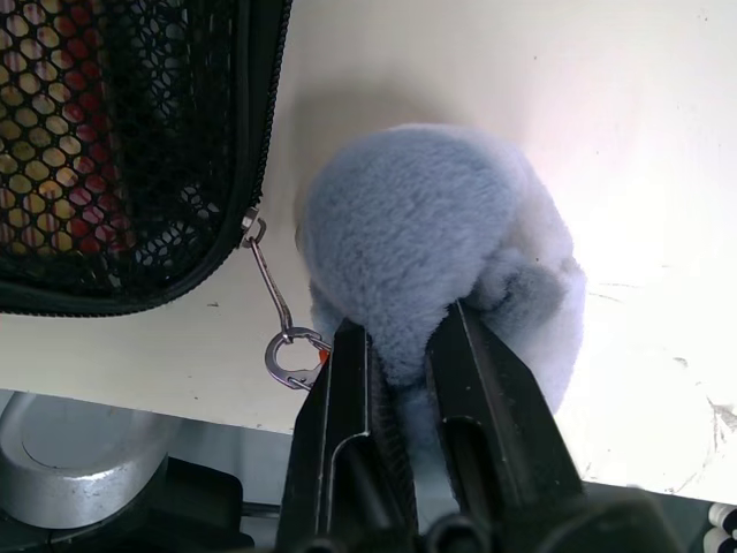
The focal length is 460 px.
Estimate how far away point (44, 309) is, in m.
0.115
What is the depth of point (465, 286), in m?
0.078
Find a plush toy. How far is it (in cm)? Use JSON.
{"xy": [427, 230], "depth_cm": 7.7}
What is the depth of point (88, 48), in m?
0.102
